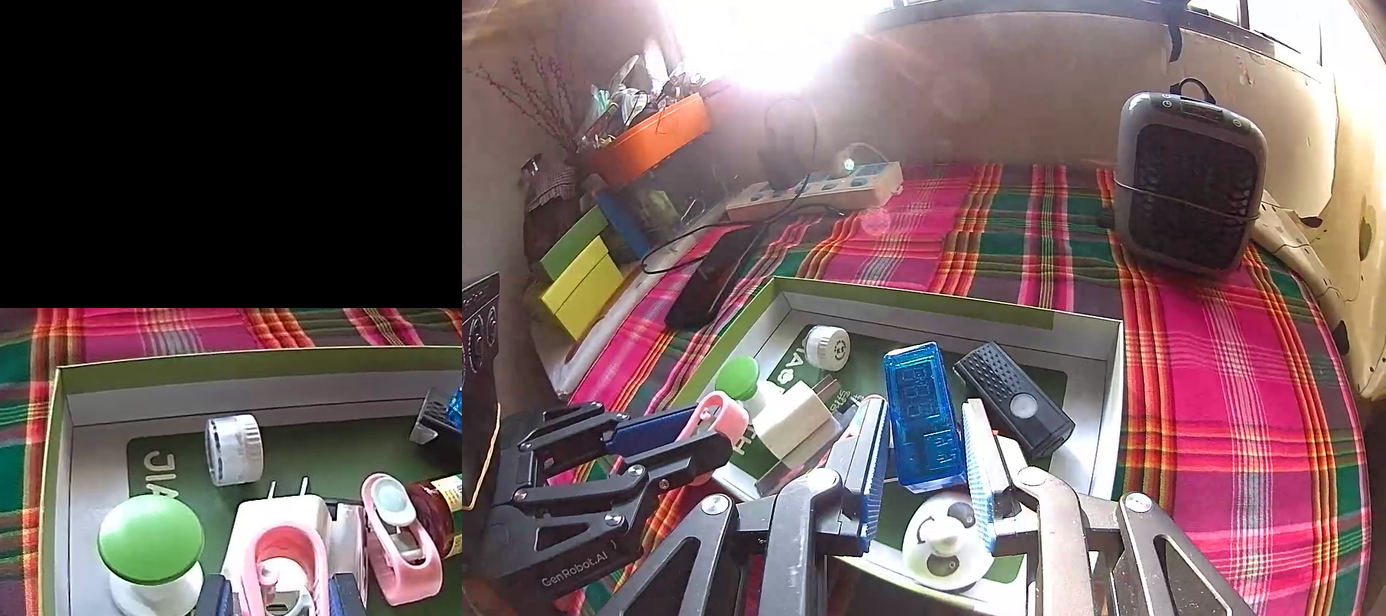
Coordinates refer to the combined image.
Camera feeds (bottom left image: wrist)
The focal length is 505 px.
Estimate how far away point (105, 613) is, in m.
0.163
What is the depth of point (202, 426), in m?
0.228
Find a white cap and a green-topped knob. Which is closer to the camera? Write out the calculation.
White cap: pixel (235, 449), depth ≈ 19.1 cm
Green-topped knob: pixel (150, 539), depth ≈ 14.9 cm
Depths: 14.9 < 19.1
Closer to the camera: green-topped knob
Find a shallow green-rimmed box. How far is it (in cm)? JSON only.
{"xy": [54, 495], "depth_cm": 16.7}
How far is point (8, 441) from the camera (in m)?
0.210
